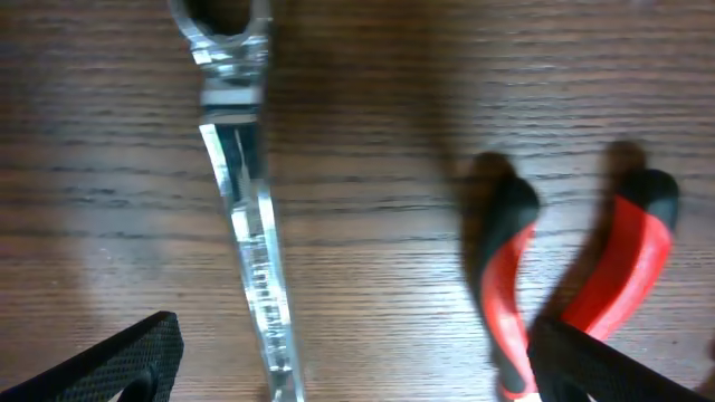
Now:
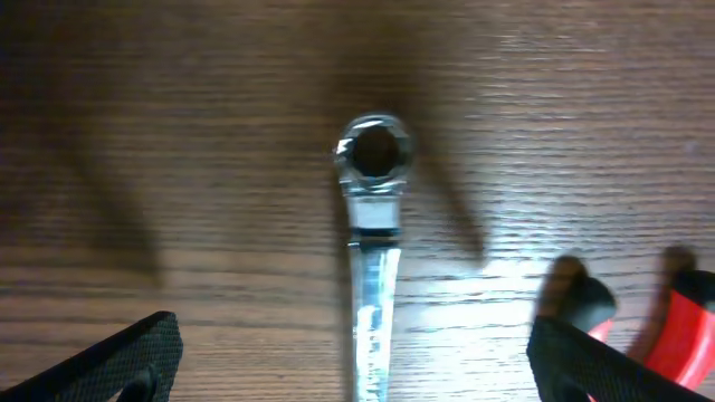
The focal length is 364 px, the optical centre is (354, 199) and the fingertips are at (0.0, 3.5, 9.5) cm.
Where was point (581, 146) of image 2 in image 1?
[499, 3]
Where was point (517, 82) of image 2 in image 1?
out of view
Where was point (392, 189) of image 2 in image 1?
[250, 51]
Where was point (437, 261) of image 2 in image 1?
[337, 158]
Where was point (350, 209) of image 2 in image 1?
[206, 81]
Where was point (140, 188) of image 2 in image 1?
out of view
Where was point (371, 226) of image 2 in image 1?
[228, 101]
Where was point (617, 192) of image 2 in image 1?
[546, 68]
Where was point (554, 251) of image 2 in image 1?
[475, 147]
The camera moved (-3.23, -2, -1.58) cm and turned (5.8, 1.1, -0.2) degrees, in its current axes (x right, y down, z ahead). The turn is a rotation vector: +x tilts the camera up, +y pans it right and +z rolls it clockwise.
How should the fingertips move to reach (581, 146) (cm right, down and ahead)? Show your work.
Match in image 1: (499, 3)
Lens distortion: small
With the camera's turn undone = (499, 3) rotated by (-5.8, -1.1, 0.2) degrees = (485, 50)
Parallax in x = 485 - 581 = -96 px
Pixels from centre = 485 - 354 = 131 px
Depth = (focal length * move right - pixels from centre * move ahead) / parallax = (364 * (-3.23) - 131 * (-1.58)) / (-96) = (-1175.72 - (-206.98)) / (-96) = -968.74 / (-96) = 10.1 cm
Right of the camera = (x - centre x) * depth / focal length = (581 - 354) * 10.1 / 364 = 6.3 cm
Down from the camera = (y - centre y) * depth / focal length = (146 - 199) * 10.1 / 364 = -1.5 cm
From the fingertips = (right, down, depth) - fingertips = (6.3, -1.5, 10.1) - (0.0, 3.5, 9.5) = (6.3, -5.0, 0.6) cm
Between the fingers? no
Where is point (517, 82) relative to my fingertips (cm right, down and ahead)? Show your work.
Match in image 1: out of view, so can't triangulate
Depth by eye ≈ 9.2 cm
Right of the camera = (x - centre x) * depth / focal length = (517 - 354) * 9.2 / 364 = 4.1 cm
Down from the camera = (y - centre y) * depth / focal length = (82 - 199) * 9.2 / 364 = -3.0 cm
From the fingertips = (right, down, depth) - fingertips = (4.1, -3.0, 9.2) - (0.0, 3.5, 9.5) = (4.1, -6.5, -0.3) cm
Between the fingers? no
